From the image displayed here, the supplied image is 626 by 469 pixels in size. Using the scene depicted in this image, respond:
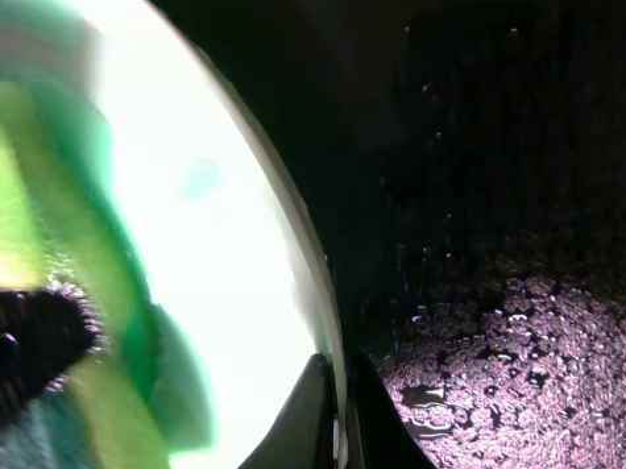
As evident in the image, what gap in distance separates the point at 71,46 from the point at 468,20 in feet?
0.279

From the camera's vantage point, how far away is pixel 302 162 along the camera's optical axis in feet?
0.290

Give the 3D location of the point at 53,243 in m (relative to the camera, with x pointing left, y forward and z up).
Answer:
(0.064, 0.109, -0.002)

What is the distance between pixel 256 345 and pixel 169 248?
0.107 ft

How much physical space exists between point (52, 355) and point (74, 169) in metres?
0.045

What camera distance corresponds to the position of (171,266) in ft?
0.360

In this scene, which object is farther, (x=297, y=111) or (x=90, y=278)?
(x=90, y=278)

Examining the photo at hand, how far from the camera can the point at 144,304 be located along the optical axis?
0.116 meters

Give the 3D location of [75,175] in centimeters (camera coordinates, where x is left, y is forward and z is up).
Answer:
(5.9, 10.9, 1.5)

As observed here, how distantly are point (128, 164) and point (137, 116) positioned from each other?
1.2 cm

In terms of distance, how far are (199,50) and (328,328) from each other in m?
0.065

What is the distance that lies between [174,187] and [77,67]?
0.035m

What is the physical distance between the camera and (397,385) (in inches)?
3.88

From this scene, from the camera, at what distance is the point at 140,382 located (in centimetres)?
12.1

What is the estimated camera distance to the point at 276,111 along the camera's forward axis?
0.086 m

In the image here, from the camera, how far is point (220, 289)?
10.7 cm

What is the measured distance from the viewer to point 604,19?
0.063 m

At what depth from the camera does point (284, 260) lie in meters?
0.099

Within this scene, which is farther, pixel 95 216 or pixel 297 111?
pixel 95 216

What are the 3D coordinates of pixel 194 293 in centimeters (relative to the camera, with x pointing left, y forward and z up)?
(3.0, 11.0, -1.5)
